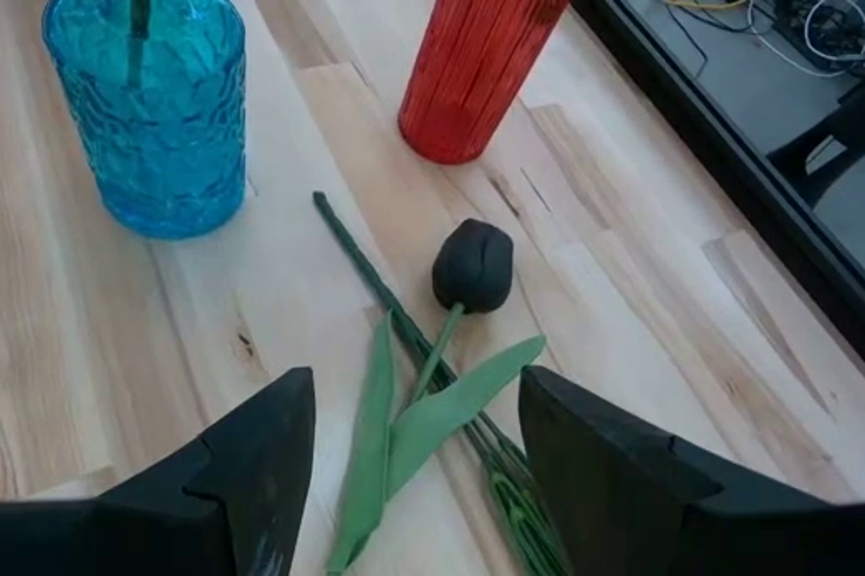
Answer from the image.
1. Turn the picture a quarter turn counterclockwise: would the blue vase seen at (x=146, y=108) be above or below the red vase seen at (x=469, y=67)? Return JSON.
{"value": "below"}
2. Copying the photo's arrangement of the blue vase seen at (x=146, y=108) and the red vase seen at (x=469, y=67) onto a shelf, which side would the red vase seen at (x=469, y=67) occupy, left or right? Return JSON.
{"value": "right"}
